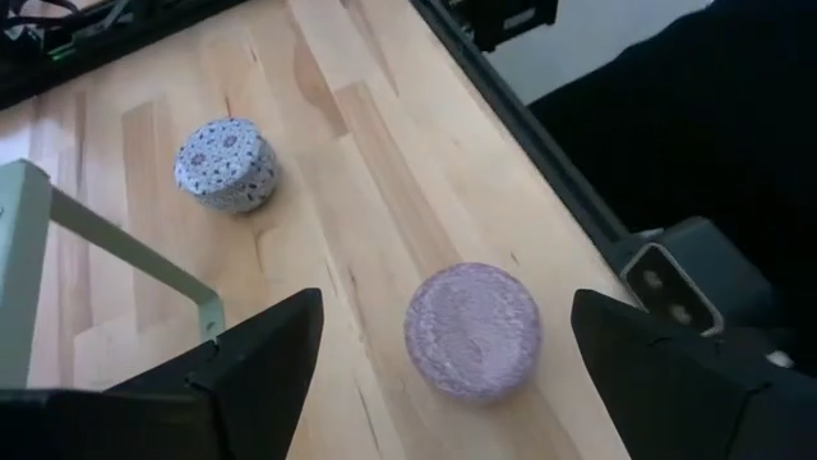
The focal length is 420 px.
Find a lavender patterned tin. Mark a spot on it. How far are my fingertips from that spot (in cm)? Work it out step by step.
Where the fingertips would meet: pixel (450, 306), depth ≈ 11.0 cm
Lavender patterned tin: pixel (475, 331), depth ≈ 18.0 cm
Forward = object depth - fingertip depth = 18.0 - 11.0 = 7.0 cm
Right of the fingertips ≈ 1.8 cm
Down from the fingertips ≈ 2.3 cm
Straight-line distance = sqrt(forward^2 + right^2 + down^2) = sqrt(7.0^2 + 1.8^2 + 2.3^2) = 7.6 cm
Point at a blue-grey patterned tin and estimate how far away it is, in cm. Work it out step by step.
Position in the image: (226, 162)
Edge pixels: (190, 135), (271, 195)
Apparent size = sqrt((271 - 190)^2 + (195 - 135)^2) = 101 px
True size ≈ 6.5 cm
Depth = focal length * true size / apparent size = 420 * 6.5 / 101 = 27.0 cm
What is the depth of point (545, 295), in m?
0.222
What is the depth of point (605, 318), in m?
0.091
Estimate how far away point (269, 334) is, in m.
0.077
